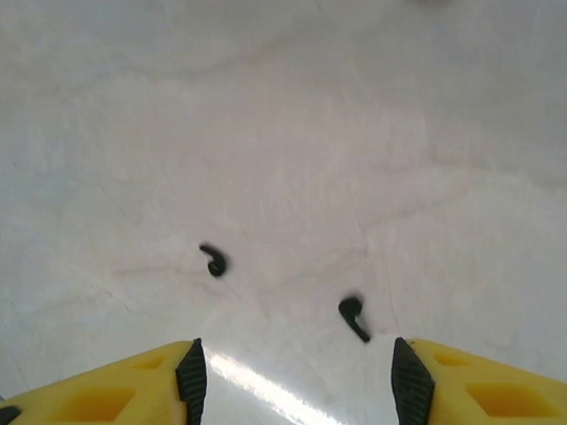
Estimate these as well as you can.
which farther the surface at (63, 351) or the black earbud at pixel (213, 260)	The surface at (63, 351)
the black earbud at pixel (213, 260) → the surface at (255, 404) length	113 mm
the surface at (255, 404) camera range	310 mm
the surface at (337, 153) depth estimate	309 mm
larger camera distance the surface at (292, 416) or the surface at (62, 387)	The surface at (292, 416)
